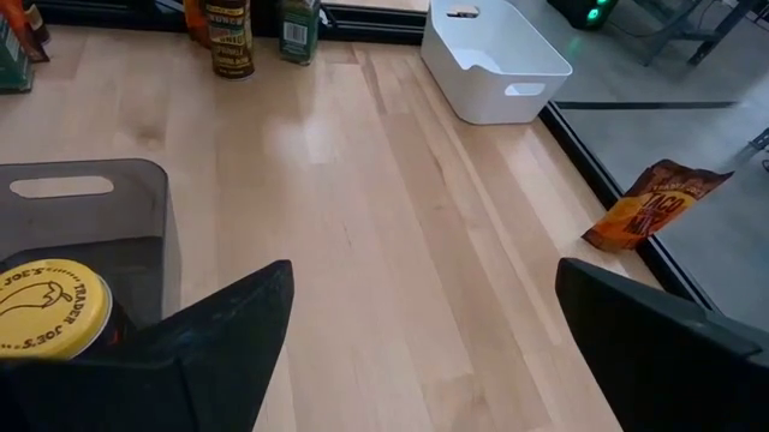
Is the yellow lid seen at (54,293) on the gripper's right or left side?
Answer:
Left
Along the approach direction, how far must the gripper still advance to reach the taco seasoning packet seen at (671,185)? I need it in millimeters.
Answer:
About 241 millimeters
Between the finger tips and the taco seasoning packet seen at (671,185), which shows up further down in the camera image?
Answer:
The finger tips
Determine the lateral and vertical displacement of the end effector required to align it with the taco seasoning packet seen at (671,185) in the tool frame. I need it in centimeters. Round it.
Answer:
Right 25 centimeters, down 4 centimeters
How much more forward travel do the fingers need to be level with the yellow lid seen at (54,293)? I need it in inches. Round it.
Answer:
About 2 inches
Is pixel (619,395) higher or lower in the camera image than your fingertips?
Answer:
Lower
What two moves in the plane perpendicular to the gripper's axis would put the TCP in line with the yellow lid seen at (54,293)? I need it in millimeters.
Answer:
Left 157 millimeters, down 38 millimeters
